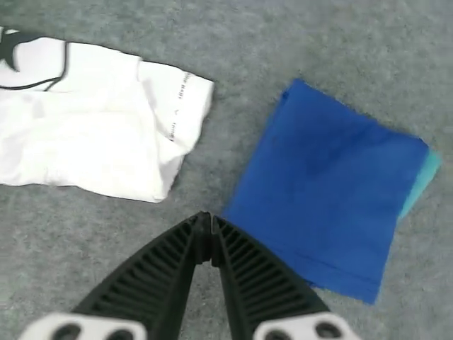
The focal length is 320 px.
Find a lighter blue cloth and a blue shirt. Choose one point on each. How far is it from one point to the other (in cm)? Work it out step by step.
Lighter blue cloth: at (425, 176), depth ≈ 30.6 cm
Blue shirt: at (328, 205), depth ≈ 28.0 cm
Offset across the image ≈ 10.2 cm
Depth offset = 30.6 - 28.0 = 2.6 cm
Distance = sqrt(offset across the image^2 + depth offset^2) = sqrt(10.2^2 + 2.6^2) = 10.5 cm
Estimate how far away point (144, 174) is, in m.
0.260
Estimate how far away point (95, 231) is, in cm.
28.1
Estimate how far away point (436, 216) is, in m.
0.352
